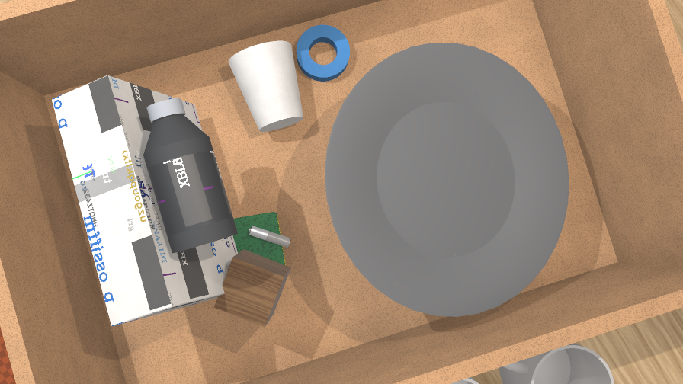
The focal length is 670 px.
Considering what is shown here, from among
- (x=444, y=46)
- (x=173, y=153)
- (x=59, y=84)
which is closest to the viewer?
(x=173, y=153)

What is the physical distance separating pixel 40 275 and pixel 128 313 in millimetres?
101

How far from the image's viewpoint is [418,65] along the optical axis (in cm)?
63.2

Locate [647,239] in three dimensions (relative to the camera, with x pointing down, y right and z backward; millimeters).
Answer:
(49, 317, -692)

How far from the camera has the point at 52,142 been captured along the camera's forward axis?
73.1 cm

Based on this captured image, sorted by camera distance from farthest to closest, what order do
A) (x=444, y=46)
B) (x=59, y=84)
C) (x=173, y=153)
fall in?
(x=59, y=84)
(x=444, y=46)
(x=173, y=153)

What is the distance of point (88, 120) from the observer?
0.572 metres

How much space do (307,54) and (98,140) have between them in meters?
0.273

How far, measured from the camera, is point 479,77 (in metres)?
0.656

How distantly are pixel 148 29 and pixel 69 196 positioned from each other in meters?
0.214

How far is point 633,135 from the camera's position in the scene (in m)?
0.659

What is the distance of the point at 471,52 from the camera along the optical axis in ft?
2.131

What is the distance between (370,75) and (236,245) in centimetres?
24.1

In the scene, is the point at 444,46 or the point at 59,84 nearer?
the point at 444,46

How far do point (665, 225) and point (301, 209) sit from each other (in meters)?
0.377

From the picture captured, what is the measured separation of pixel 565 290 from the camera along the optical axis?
69.9 centimetres

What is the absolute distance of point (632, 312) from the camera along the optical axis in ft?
1.805

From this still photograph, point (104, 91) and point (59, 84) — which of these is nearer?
point (104, 91)

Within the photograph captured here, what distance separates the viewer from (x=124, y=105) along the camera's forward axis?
0.578 metres

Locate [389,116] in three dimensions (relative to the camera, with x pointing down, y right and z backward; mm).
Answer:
(-71, 45, -626)

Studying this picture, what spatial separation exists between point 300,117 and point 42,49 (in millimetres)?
261

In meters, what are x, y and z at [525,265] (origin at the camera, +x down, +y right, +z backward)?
(0.073, 0.182, -0.660)
